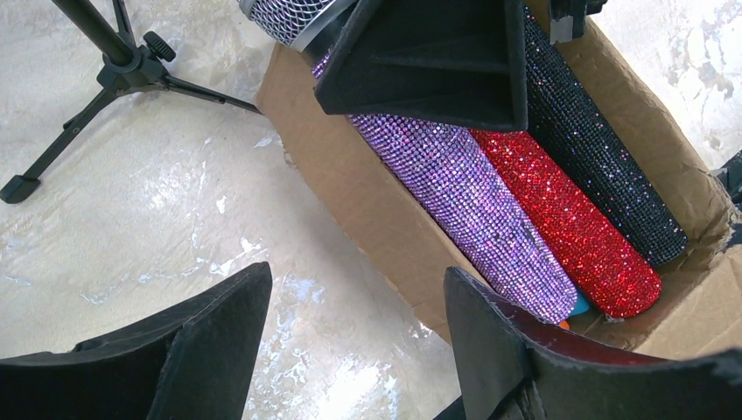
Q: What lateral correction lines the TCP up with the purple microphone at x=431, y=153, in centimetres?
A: 3.3 centimetres right.
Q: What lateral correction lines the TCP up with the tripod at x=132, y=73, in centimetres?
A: 15.6 centimetres left.
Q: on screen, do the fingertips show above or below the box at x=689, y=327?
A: Above.
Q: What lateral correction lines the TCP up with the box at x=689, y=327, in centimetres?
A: 18.1 centimetres right.
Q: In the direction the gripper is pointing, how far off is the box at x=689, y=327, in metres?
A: Approximately 0.010 metres.
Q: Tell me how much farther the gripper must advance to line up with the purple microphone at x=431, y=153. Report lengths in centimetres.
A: Approximately 5.6 centimetres.
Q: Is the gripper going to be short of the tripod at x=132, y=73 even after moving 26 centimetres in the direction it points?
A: Nope.
